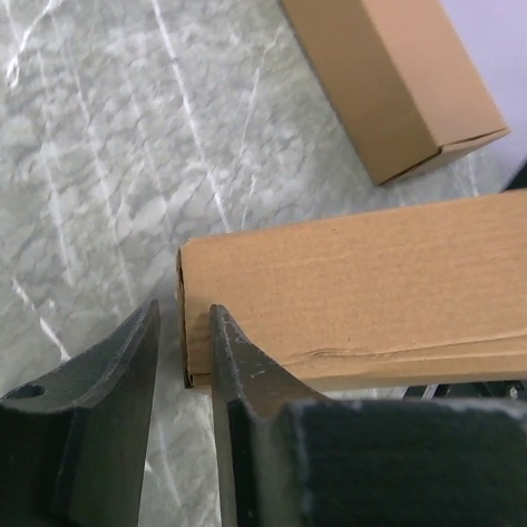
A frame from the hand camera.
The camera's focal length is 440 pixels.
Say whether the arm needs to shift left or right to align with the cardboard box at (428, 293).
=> Hmm, right.
